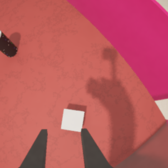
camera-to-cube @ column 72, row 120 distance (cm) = 36.8
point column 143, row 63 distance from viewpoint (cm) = 70.0
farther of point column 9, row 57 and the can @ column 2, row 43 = point column 9, row 57
